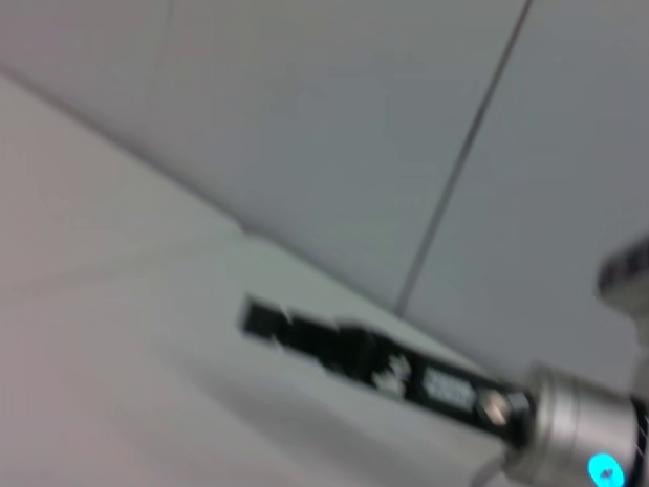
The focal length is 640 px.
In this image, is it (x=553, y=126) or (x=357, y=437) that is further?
(x=553, y=126)

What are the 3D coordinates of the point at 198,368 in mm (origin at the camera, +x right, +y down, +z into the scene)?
(-88, 88, 448)

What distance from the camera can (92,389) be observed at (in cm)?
39.1

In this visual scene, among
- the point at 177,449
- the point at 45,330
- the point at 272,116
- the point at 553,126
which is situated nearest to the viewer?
the point at 177,449

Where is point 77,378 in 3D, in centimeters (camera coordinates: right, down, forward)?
(-15.2, 8.3, 39.4)

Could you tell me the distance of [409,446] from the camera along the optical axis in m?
0.46

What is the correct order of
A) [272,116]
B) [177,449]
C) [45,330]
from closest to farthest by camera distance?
[177,449], [45,330], [272,116]

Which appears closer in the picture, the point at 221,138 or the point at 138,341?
the point at 138,341

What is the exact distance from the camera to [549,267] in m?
0.60

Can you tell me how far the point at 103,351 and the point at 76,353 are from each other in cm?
1.8

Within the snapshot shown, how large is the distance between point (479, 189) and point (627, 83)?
0.499 feet

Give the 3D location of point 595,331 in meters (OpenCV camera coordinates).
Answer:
(0.251, 0.082, 0.600)

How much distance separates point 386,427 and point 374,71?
0.35m

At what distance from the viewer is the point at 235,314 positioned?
0.53m

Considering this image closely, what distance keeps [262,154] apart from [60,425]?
1.377 feet

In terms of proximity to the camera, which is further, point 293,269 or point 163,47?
point 163,47

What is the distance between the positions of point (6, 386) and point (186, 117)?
451 mm

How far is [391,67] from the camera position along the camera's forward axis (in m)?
0.63

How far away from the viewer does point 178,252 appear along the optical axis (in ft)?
1.92

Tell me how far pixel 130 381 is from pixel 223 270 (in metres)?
0.19

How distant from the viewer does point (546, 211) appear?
0.60 meters

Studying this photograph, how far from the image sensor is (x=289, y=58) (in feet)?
2.22

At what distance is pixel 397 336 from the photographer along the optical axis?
603mm
